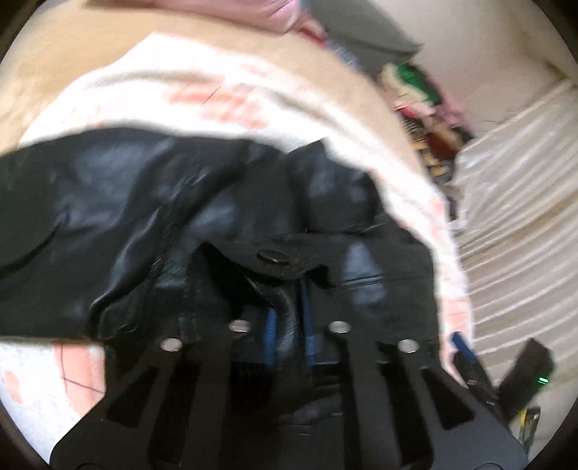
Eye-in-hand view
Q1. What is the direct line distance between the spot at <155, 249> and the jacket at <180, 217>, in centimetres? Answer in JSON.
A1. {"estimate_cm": 3.1}

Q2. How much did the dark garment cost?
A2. The photo doesn't show a price, so I can't tell what it cost.

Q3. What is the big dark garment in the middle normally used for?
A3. It is normally worn over other clothes to keep a person warm.

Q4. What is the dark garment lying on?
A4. It is lying on a pale fabric with a reddish pattern.

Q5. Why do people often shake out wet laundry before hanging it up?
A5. Shaking it out loosens the creases and helps it dry with fewer wrinkles.

